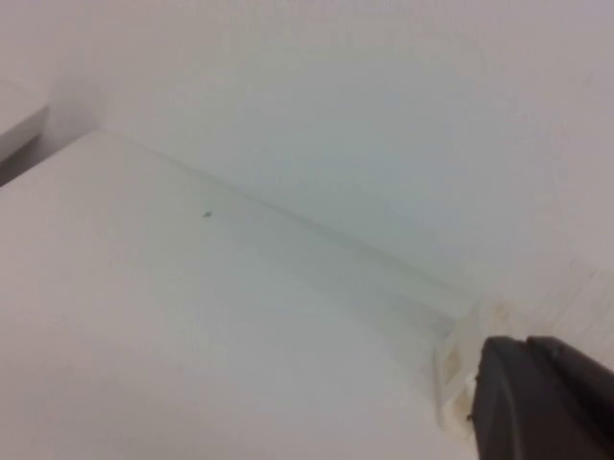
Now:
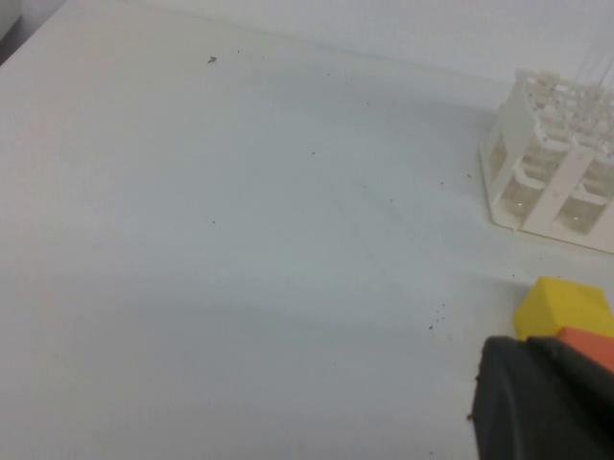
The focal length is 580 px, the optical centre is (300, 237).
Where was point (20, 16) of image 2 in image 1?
[39, 135]
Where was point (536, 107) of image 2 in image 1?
[491, 330]
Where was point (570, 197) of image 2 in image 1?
hidden
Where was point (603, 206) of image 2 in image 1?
hidden
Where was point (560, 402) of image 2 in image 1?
on the gripper
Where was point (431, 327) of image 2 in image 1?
out of view
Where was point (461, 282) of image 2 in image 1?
out of view
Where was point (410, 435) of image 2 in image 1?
out of view
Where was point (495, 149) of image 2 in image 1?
[450, 354]
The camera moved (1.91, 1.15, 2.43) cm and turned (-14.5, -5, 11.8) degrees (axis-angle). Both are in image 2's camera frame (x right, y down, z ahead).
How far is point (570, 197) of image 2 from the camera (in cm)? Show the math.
In image 1: hidden, so can't triangulate
Estimated depth: about 36.0 cm
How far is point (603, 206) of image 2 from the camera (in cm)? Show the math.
In image 1: hidden, so can't triangulate
Estimated depth: about 35.3 cm
